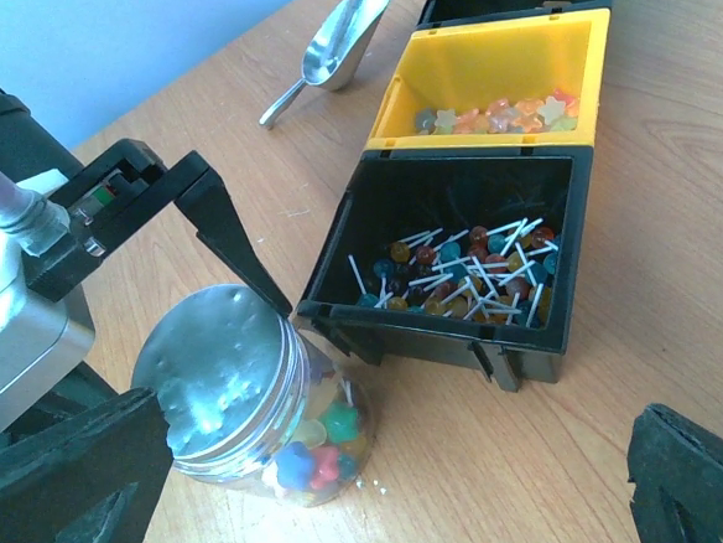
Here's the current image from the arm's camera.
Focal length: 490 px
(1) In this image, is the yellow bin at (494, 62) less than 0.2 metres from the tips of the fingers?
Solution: Nope
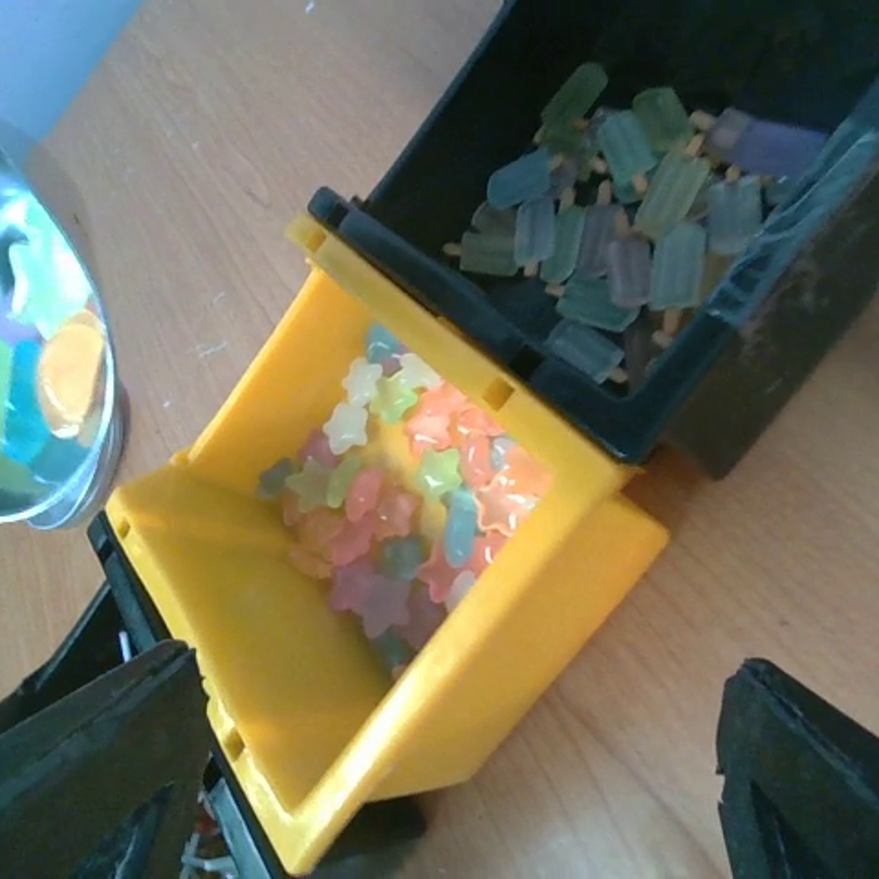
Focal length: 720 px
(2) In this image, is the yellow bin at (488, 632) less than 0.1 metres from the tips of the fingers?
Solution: Yep
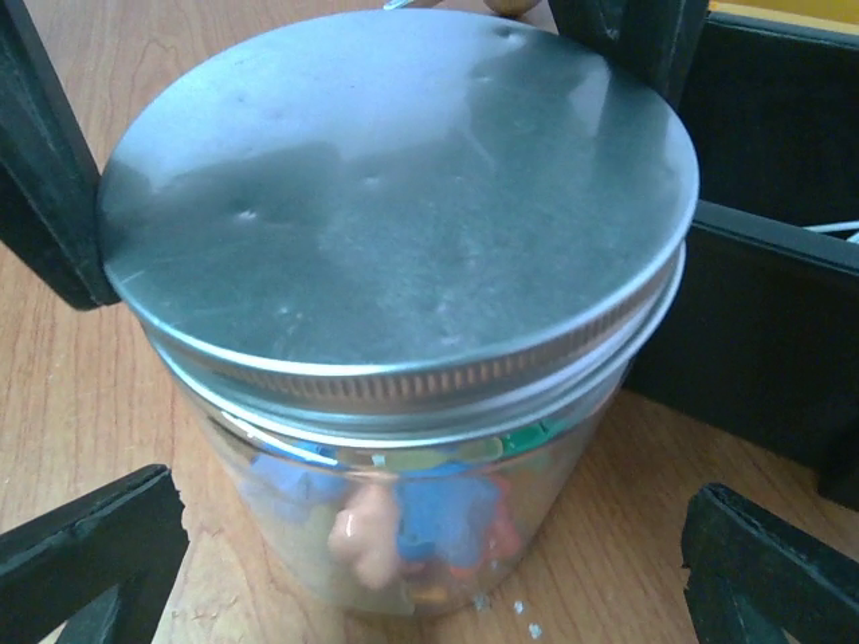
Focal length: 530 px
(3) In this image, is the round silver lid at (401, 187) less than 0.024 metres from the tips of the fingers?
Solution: Nope
